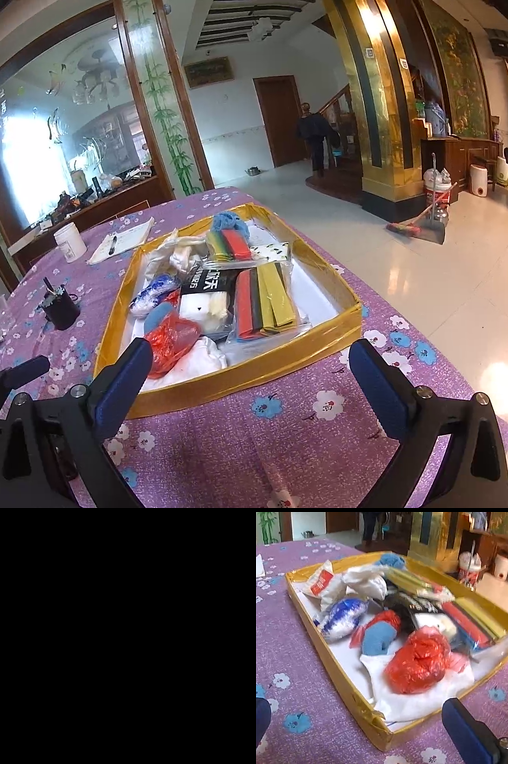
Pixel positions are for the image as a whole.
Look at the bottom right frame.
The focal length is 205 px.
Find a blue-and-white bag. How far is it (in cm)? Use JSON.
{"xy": [342, 619], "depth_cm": 23.2}
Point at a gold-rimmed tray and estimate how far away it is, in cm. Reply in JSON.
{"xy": [344, 682], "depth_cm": 15.8}
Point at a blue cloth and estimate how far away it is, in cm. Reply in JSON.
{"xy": [377, 637], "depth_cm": 21.0}
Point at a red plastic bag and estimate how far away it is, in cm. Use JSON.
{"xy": [417, 665], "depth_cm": 16.1}
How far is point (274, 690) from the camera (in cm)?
18.9
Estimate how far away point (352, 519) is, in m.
4.591
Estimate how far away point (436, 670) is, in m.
0.157
